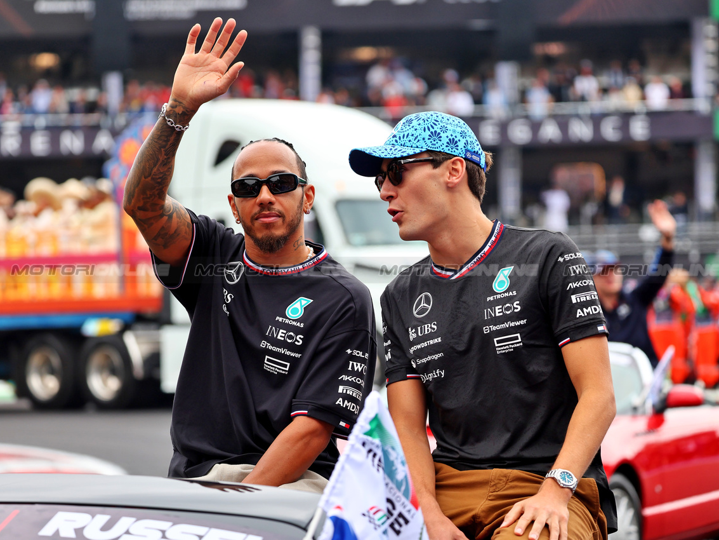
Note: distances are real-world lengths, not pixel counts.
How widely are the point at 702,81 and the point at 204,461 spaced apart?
2994cm

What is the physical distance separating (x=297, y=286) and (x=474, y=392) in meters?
0.68

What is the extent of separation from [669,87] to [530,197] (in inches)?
218

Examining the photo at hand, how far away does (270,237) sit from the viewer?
3.04 m

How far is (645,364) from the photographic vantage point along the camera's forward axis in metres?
6.16

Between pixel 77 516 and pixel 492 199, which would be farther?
pixel 492 199

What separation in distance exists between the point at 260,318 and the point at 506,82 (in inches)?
1052

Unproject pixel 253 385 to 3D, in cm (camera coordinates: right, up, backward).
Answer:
(-32, -35, -292)

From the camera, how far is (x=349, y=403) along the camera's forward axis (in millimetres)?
2887

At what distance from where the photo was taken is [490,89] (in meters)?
28.0

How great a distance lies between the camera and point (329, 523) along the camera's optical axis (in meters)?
1.80

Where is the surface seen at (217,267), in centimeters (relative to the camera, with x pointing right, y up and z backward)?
(-46, 1, -317)

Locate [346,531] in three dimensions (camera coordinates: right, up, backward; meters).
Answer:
(-0.02, -0.49, -1.83)

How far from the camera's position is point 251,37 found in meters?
31.4

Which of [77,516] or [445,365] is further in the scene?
[445,365]

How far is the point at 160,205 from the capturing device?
3.02 metres

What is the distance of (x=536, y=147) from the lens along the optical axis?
2987 cm

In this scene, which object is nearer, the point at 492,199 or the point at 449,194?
the point at 449,194

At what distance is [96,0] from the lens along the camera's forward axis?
29.0 metres

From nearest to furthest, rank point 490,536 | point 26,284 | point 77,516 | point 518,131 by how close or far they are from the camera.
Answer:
point 77,516
point 490,536
point 26,284
point 518,131

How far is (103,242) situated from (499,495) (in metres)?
12.8

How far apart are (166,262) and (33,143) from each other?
26752 millimetres

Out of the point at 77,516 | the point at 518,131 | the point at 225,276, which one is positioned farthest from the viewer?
the point at 518,131
